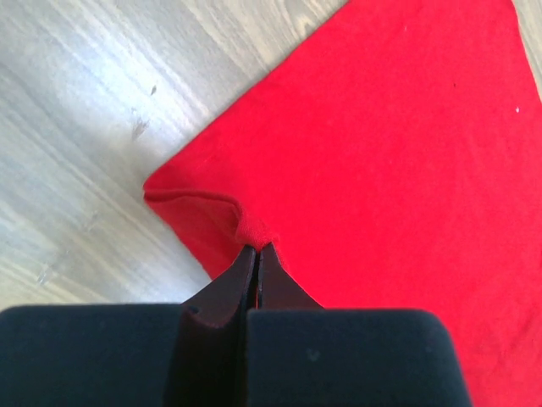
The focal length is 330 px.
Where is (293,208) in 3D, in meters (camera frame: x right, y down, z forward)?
(0.015, 0.000, 0.243)

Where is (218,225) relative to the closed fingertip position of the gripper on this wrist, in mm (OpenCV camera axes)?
(-27, -7, 54)

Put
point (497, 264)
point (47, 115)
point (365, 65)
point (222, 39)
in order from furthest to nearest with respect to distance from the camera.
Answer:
point (497, 264) → point (365, 65) → point (222, 39) → point (47, 115)

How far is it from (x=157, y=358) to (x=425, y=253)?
31.5 centimetres

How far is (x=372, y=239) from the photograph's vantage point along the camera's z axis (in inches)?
10.94

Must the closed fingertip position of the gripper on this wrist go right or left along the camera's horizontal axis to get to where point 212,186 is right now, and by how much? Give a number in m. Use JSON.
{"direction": "left", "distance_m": 0.033}

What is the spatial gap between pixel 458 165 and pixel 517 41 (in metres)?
0.127

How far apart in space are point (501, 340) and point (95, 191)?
0.447 metres

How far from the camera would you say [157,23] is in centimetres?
18.8

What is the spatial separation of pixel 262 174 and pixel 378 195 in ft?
0.342

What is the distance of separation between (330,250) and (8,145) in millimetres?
216

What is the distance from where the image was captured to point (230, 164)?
0.718ft

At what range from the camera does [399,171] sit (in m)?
0.277

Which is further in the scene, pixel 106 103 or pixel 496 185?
pixel 496 185

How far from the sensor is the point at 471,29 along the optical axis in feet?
0.918

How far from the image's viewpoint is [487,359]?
0.377m

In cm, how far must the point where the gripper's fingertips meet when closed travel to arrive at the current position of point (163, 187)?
8.8

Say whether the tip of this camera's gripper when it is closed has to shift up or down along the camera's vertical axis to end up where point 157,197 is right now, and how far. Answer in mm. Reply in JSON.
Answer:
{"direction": "up", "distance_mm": 25}

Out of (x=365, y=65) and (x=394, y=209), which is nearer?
(x=365, y=65)

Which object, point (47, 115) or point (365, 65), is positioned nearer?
point (47, 115)

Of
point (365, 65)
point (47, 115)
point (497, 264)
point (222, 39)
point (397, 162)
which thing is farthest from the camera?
point (497, 264)

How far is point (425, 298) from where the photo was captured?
31.7 centimetres

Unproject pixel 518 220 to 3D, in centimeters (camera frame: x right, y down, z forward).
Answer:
(26.5, 1.4, 35.4)

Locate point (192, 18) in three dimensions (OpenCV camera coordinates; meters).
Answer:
(-0.048, -0.112, 0.195)

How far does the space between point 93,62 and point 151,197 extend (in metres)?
0.080

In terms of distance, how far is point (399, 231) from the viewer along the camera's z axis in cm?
28.8

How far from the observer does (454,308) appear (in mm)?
337
